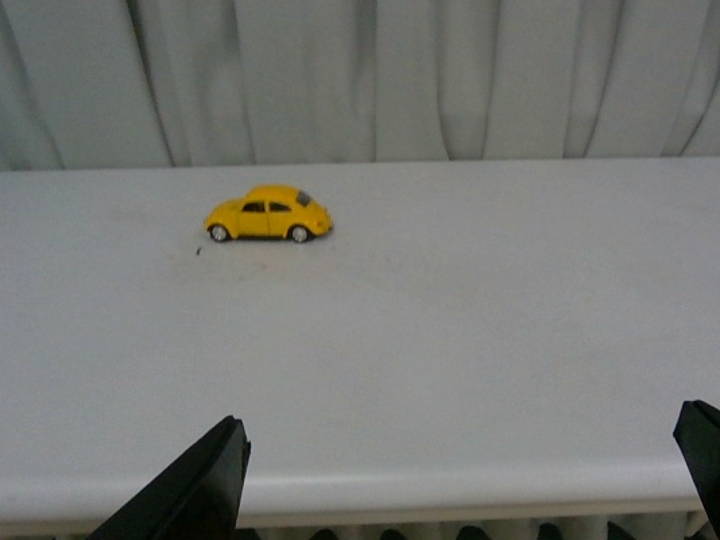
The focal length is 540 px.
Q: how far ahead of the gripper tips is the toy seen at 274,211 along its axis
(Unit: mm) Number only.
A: 407
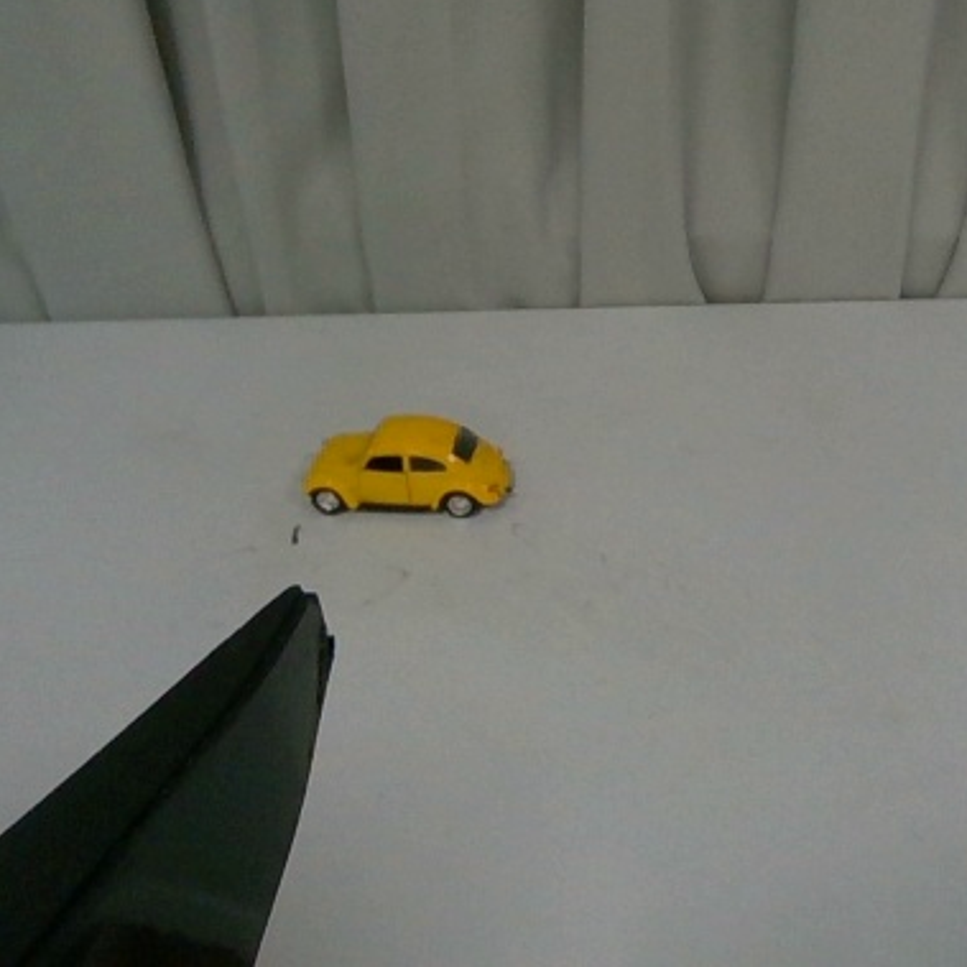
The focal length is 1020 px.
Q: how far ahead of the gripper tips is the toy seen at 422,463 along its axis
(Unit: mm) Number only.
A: 316
